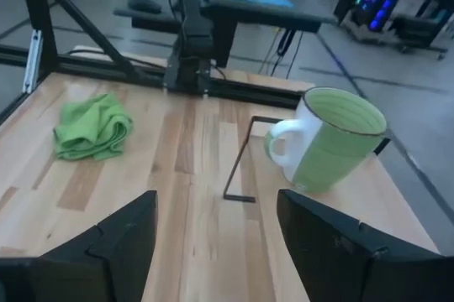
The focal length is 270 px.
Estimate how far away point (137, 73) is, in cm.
72.1
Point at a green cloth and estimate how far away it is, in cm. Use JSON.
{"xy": [92, 130], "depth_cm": 51.7}
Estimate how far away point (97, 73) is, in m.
0.72
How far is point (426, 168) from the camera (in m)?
2.11
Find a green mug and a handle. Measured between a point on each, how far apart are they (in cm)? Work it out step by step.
Green mug: at (348, 139), depth: about 26.1 cm
Handle: at (287, 126), depth: about 28.2 cm
Gap in the image plane: about 5.4 cm
Depth gap = 28.2 - 26.1 = 2.1 cm
Straight-line distance = sqrt(gap in the image plane^2 + depth gap^2) = sqrt(5.4^2 + 2.1^2) = 5.8 cm
